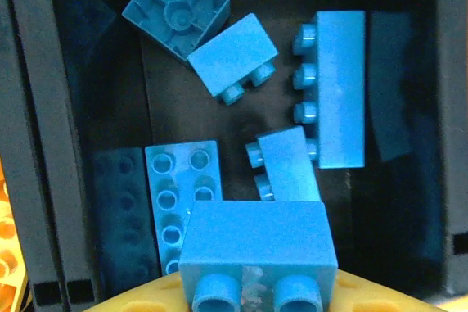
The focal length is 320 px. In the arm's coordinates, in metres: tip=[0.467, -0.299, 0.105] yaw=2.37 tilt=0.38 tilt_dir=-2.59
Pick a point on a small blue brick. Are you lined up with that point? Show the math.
Small blue brick: at (258, 264)
Where the gripper would land: (258, 287)
Offset right in the picture ≈ -0.003 m
Offset up in the picture ≈ 0.018 m
Picture right, in the arm's axes = (cos(yaw), sin(yaw)) = (cos(2.37), sin(2.37)) = (-0.717, 0.697)
Picture up, in the arm's axes = (-sin(yaw), cos(yaw)) = (-0.697, -0.717)
Move = offset right × picture right + offset up × picture up = -0.003 × (-0.717, 0.697) + 0.018 × (-0.697, -0.717) = (-0.010, -0.015) m
Goal = tip + move = (0.467, -0.299) + (-0.010, -0.015) = (0.457, -0.314) m
Distance to move = √((-0.010)² + (-0.015)²) = 0.018 m
Lined up (within 0.02 m)? 0.018 < 0.02, so yes
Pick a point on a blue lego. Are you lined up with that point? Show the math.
Blue lego: at (330, 43)
Where the gripper would land: (258, 287)
Offset right in the picture ≈ 0.033 m
Offset up in the picture ≈ 0.079 m
Picture right, in the arm's axes = (cos(yaw), sin(yaw)) = (cos(2.37), sin(2.37)) = (-0.717, 0.697)
Picture up, in the arm's axes = (-sin(yaw), cos(yaw)) = (-0.697, -0.717)
Move = offset right × picture right + offset up × picture up = 0.033 × (-0.717, 0.697) + 0.079 × (-0.697, -0.717) = (-0.079, -0.034) m
Goal = tip + move = (0.467, -0.299) + (-0.079, -0.034) = (0.388, -0.333) m
Distance to move = √((-0.079)² + (-0.034)²) = 0.086 m
Lined up (within 0.02 m)? 0.086 ≥ 0.02, so no
